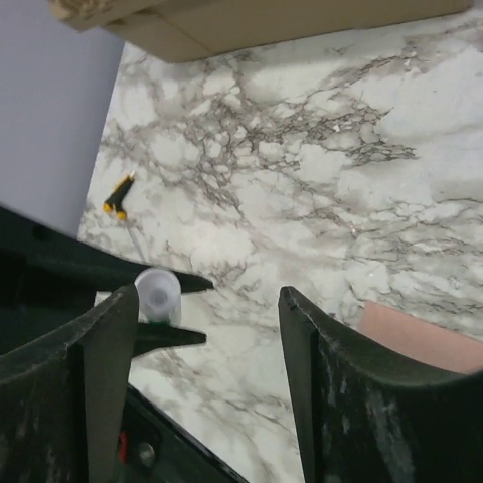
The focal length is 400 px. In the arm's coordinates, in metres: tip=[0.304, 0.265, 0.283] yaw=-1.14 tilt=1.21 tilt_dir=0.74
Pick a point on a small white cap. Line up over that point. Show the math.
Small white cap: pixel (157, 286)
Going straight down, the gripper lands at: (411, 316)
Gap right in the image ≈ -0.024 m
Gap up in the image ≈ 0.005 m
Image right, in the arm's axes = (cos(yaw), sin(yaw)) = (cos(-1.14), sin(-1.14)) = (0.418, -0.909)
Image up, in the arm's axes = (-sin(yaw), cos(yaw)) = (0.909, 0.418)
Move = gap right × image right + gap up × image up = -0.024 × (0.418, -0.909) + 0.005 × (0.909, 0.418) = (-0.005, 0.024) m
Goal = tip + move = (0.304, 0.265) + (-0.005, 0.024) = (0.299, 0.289) m
Distance to move = √((-0.005)² + 0.024²) = 0.025 m
Lined up before the move (within 0.02 m)? 0.025 ≥ 0.02, so no
